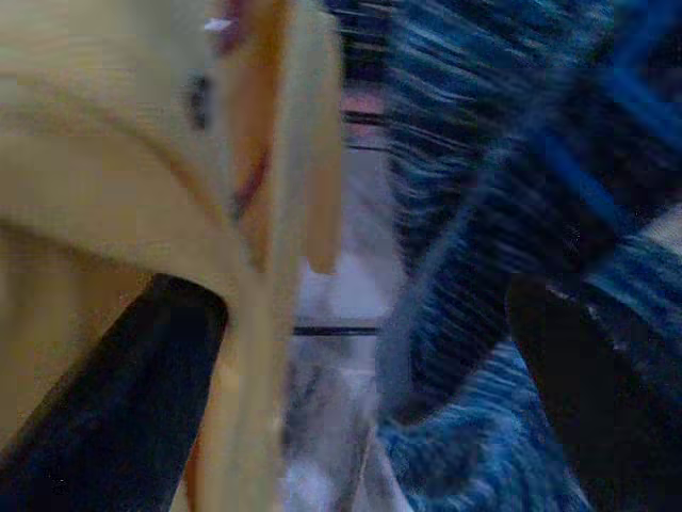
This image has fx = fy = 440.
> Checking: how far is the surface at [150, 266] from my camera right now? (in mm)
Approximately 73 millimeters
> I'd like to know the distance between the surface at [252, 379] and the surface at [29, 323]. (in mm)
Approximately 47 millimeters
> The surface at [252, 379] is how far from the camera? (in mm)
Approximately 103 millimeters
